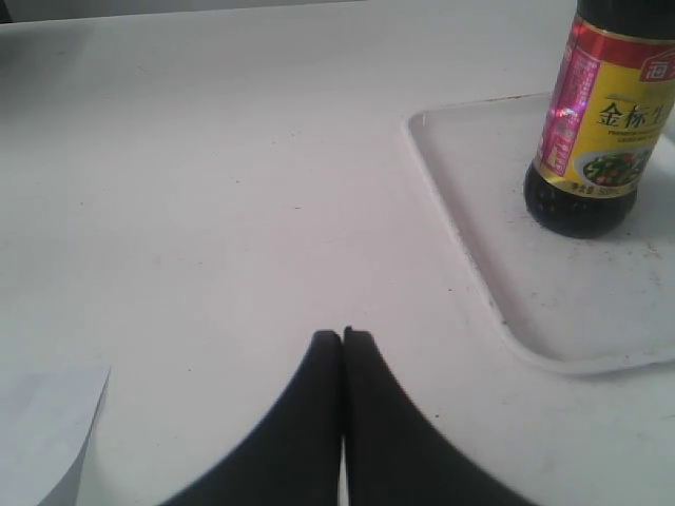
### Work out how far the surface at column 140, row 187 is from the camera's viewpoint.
Relative to the camera, the surface at column 140, row 187 sits at a depth of 0.387 meters.

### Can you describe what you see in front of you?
I see a whitish tabletop with a pale, shallow tray on the right, and a dark bottle with a yellow and red label standing in it. A flat, pale sheet-like item lies at the lower left. My black gripper is visible at the bottom of the view.

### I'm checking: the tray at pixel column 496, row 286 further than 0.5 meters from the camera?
No

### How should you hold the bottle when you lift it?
Firmly around its body, keeping it upright.

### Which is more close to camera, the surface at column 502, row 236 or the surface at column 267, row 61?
Between the surface at column 502, row 236 and the surface at column 267, row 61, the one closer to the camera is the surface at column 502, row 236.

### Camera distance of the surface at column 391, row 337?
The surface at column 391, row 337 lies at roughly 0.279 meters from the camera.

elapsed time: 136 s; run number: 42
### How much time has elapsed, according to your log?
The elapsed time is 136 s.

